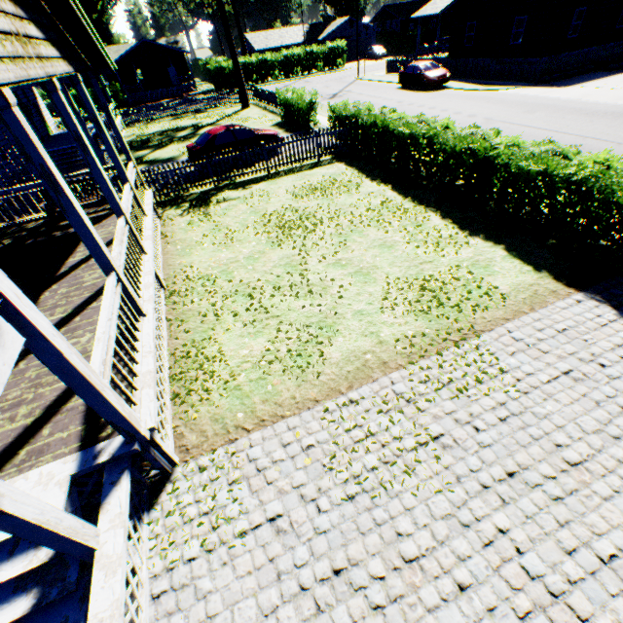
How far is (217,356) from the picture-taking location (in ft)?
20.1

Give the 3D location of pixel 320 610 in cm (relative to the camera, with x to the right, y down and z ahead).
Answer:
(10, 318, 331)

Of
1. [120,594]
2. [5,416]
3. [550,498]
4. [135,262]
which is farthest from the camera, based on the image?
[135,262]

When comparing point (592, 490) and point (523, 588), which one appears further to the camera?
point (592, 490)

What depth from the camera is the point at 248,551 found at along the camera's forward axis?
3.77 metres

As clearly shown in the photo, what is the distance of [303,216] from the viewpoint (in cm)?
1051

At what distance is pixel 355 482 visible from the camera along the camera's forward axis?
13.6 ft

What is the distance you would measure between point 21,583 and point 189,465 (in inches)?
75.3

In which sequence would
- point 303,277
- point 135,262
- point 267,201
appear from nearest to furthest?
point 135,262
point 303,277
point 267,201

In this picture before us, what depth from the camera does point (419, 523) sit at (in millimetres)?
3775

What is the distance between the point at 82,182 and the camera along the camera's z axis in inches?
383

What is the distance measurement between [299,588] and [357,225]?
28.0ft

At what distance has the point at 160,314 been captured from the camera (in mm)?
7035

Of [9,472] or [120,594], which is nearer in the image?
[120,594]

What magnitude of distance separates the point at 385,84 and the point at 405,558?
37036mm

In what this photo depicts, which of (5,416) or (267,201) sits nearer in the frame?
(5,416)

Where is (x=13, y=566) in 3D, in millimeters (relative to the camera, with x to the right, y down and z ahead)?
(-3040, 2594, 3174)

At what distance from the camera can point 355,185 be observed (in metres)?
11.9

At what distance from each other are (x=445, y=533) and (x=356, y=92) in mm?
33493

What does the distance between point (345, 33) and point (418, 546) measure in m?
70.5

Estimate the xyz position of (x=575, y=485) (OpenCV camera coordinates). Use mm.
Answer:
(3284, 2159, 3871)

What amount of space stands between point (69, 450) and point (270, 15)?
322 ft

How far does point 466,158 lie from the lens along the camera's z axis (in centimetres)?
905
